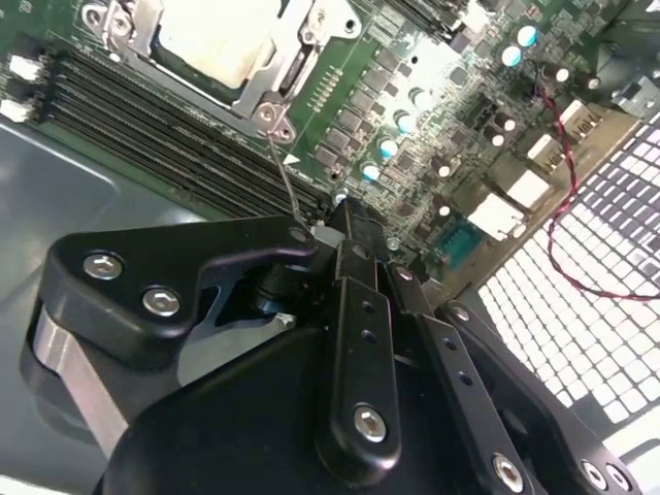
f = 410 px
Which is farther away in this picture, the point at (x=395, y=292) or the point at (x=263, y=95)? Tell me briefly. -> The point at (x=263, y=95) is the farther one.
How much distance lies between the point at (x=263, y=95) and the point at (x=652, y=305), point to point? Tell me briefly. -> Best guess: 16.8 cm.
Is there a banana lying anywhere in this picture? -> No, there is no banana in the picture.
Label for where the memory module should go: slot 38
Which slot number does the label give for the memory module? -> Slot 38
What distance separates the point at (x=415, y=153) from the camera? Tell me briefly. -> Approximately 20.4 cm.
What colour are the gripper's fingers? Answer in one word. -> Black
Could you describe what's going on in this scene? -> A black gripper with metal screws reaches in over an open computer chassis. Beneath it is a circuit board with a processor socket area, long dark memory slots and many small components. A perforated metal panel and a twisted pair of wires are visible on the right.
